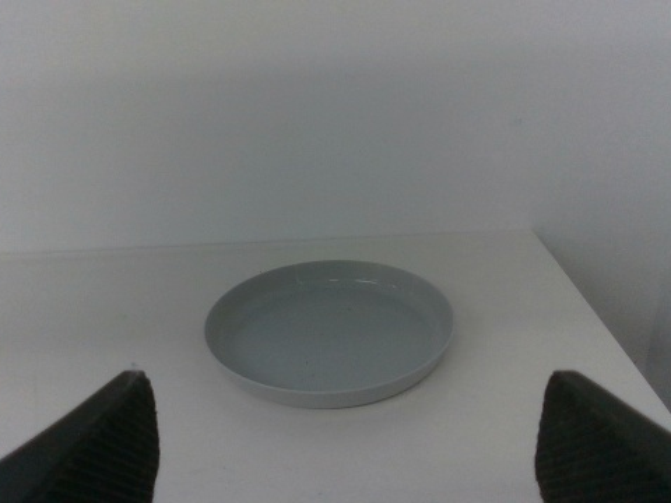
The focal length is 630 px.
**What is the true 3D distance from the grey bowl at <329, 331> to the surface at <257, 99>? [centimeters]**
The distance is about 24.1 centimeters.

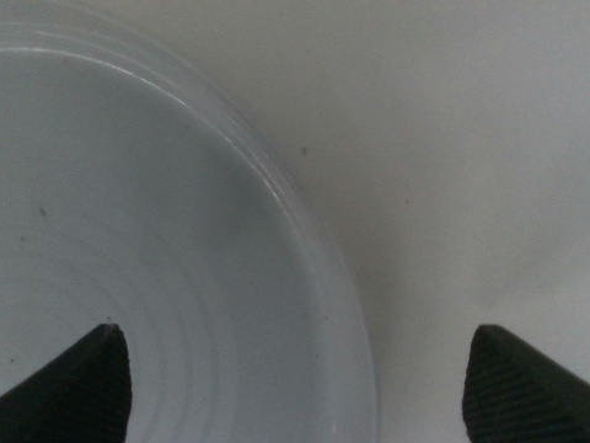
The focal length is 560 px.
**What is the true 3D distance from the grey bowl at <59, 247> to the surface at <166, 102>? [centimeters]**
The distance is about 5.1 centimeters.

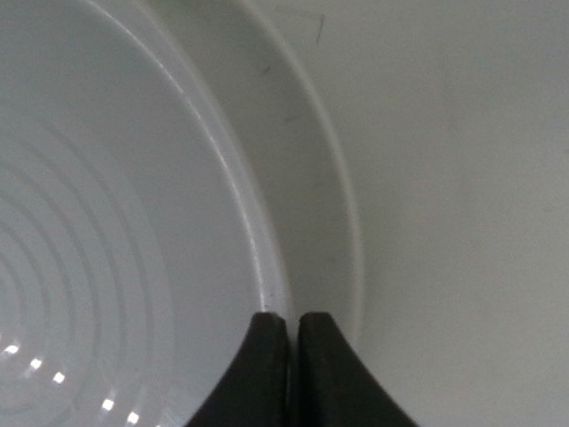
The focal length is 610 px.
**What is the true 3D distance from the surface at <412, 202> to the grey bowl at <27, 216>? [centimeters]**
The distance is about 10.5 centimeters.

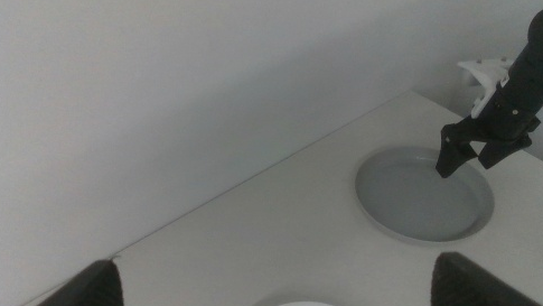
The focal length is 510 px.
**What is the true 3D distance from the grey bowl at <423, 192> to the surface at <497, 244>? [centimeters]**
The distance is about 12.2 centimeters.

